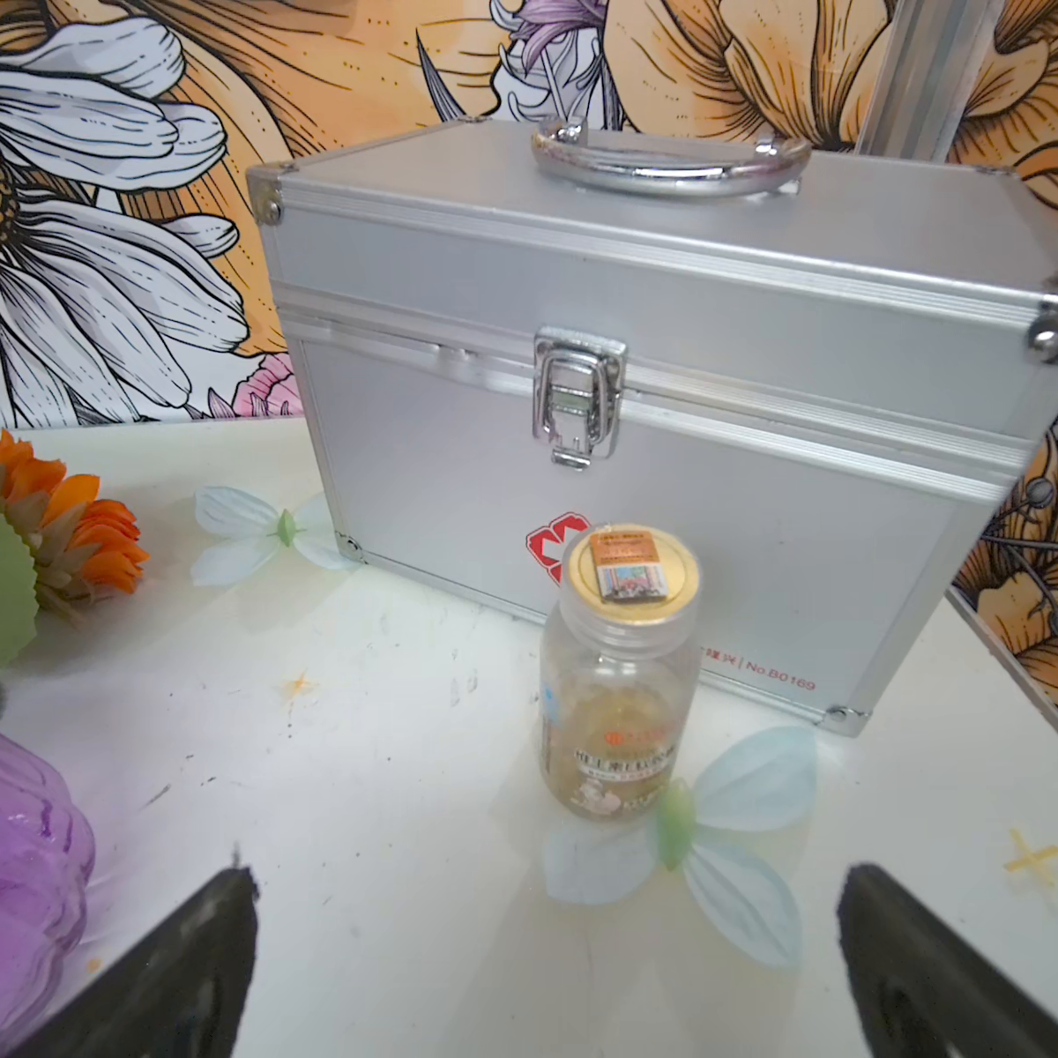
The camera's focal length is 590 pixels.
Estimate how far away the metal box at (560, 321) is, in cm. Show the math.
Real span ≈ 25.0 cm
Endpoints: (255, 211), (1013, 484)
Apparent span = √((1013 − 255)² + (484 − 211)²) = 806 px
Distance = focal length × real span / apparent span = 590 × 25.0 / 806 = 18.3 cm
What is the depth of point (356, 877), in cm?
19.6
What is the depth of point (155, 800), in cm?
21.1
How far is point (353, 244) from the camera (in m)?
0.199
